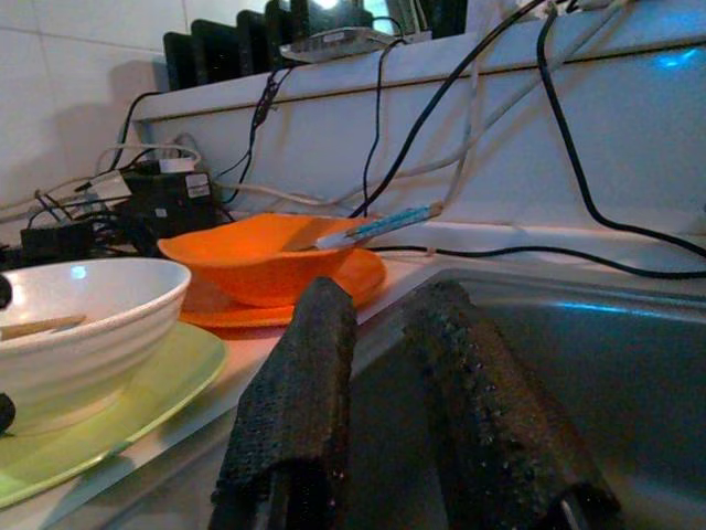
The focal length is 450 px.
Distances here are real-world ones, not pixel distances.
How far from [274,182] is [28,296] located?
389 millimetres

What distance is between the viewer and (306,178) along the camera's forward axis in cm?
59.1

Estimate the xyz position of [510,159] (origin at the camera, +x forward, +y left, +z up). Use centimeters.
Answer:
(43.5, -15.6, 10.0)

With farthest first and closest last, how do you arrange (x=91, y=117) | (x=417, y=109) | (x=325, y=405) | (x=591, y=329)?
(x=91, y=117)
(x=417, y=109)
(x=591, y=329)
(x=325, y=405)

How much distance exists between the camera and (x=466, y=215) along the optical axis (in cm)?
48.2

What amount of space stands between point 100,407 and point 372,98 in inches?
16.09

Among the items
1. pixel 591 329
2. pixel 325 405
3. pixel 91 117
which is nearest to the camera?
pixel 325 405

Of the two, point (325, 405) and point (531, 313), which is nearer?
point (325, 405)

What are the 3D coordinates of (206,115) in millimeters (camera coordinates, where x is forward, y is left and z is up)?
(680, 227, 225)

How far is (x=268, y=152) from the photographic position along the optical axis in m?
0.620

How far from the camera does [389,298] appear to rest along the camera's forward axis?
39.2 centimetres

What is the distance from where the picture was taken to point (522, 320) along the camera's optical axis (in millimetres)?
374

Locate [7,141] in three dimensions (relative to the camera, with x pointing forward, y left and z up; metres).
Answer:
(0.644, 0.510, 0.175)

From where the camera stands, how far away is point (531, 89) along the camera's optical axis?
0.406 m

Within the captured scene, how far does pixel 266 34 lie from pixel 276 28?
0.93 inches

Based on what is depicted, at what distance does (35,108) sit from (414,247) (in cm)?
61.2

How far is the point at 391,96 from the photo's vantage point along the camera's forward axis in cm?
48.9

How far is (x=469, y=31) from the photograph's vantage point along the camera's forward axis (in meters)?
0.477

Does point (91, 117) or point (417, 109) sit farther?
point (91, 117)

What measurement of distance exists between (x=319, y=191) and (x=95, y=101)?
1.442ft

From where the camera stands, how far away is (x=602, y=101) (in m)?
0.380

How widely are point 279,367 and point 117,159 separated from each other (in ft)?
2.579

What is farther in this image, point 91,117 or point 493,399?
point 91,117
